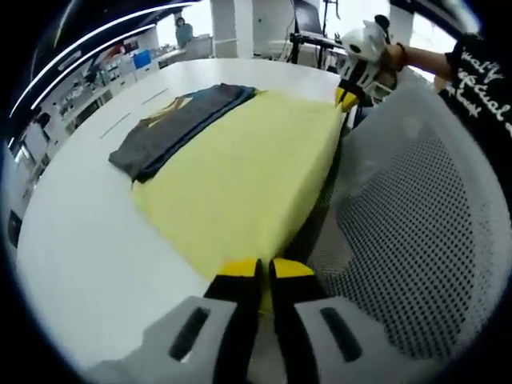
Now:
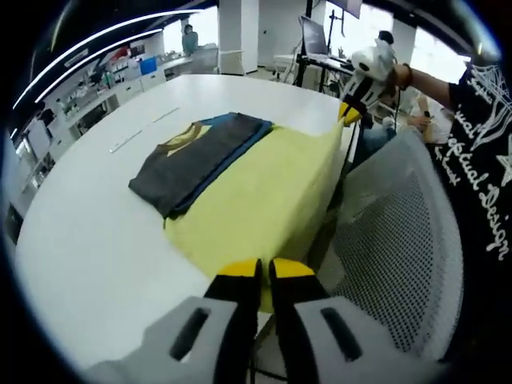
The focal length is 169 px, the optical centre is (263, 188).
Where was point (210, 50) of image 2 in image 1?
[204, 40]
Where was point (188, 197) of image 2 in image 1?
[158, 159]
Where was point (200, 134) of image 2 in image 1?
[181, 106]
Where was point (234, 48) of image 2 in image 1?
[228, 37]
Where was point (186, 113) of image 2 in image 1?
[173, 92]
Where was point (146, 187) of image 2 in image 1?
[122, 157]
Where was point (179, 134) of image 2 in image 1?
[162, 109]
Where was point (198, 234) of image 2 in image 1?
[163, 196]
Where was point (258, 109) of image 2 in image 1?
[244, 81]
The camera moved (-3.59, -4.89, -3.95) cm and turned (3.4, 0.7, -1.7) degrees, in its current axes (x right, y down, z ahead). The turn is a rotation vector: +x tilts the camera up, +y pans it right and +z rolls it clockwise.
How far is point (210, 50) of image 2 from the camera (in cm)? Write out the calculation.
Same point in image 1: (204, 40)
Lens distortion: too large to triangulate
Depth by eye ≈ 192.7 cm
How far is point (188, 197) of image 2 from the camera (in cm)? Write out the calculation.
Same point in image 1: (158, 159)
Lens distortion: too large to triangulate
Depth by eye ≈ 26.1 cm
